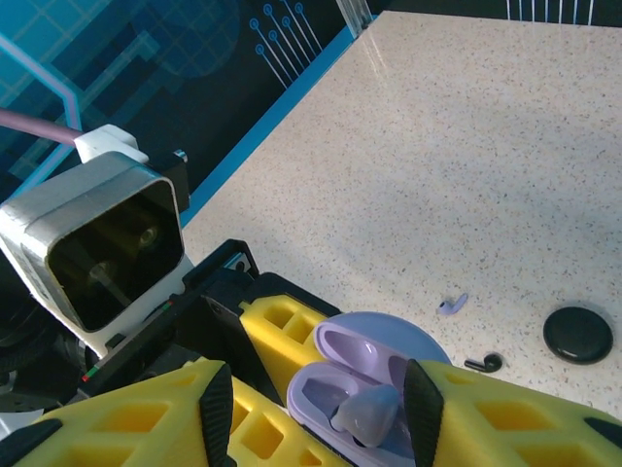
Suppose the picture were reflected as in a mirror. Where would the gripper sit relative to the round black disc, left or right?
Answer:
right
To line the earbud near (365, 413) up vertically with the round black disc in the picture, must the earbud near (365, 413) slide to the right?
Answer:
yes
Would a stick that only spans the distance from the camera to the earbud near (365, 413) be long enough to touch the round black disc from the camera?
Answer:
no
